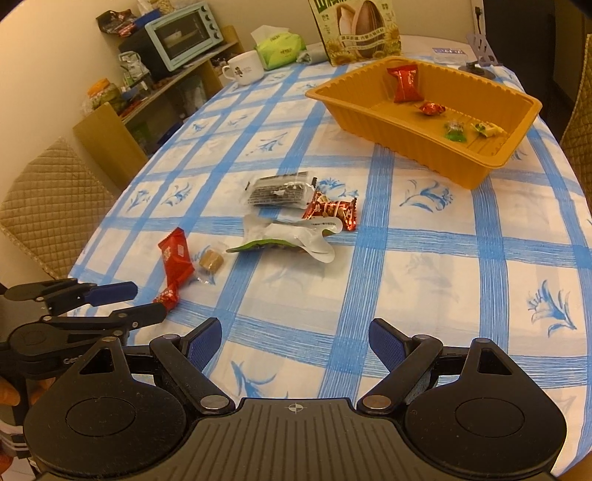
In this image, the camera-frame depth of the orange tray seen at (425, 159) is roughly 10.8 inches.
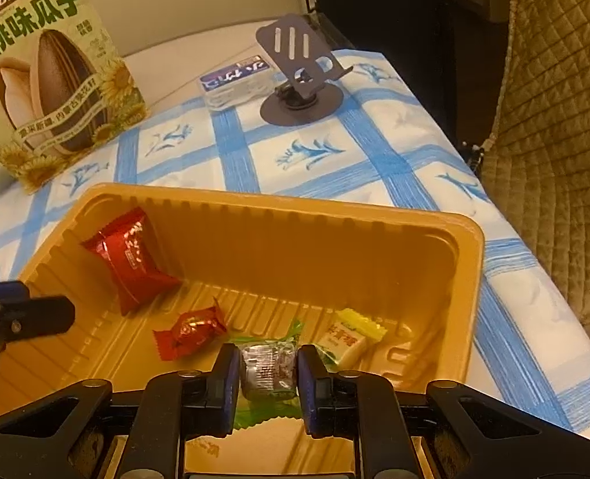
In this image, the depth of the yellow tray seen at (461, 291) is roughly 7.1 inches.
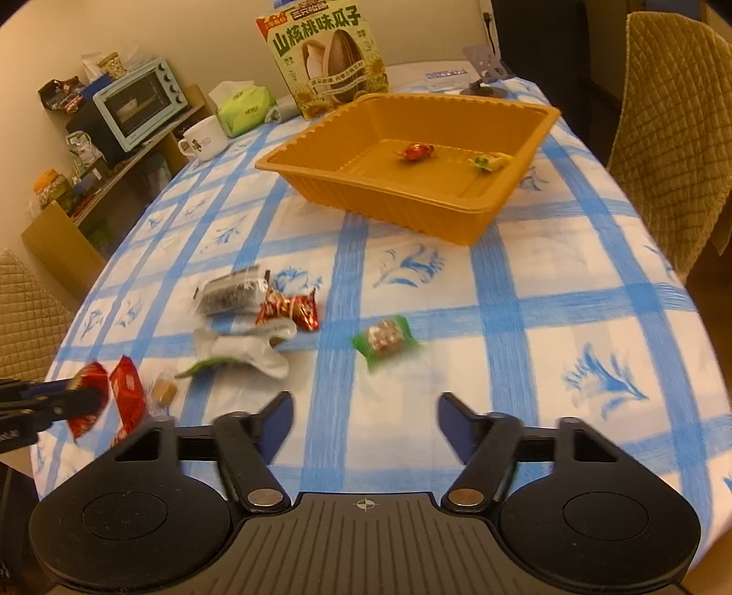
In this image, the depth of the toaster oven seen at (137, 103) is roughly 37.8 inches.
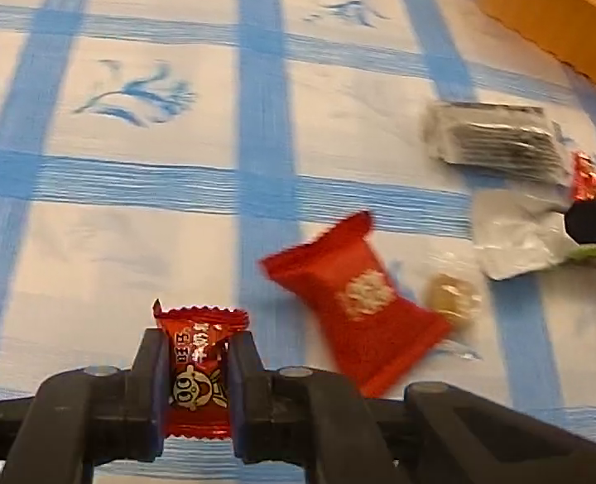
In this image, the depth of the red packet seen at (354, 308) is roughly 9.0 inches.
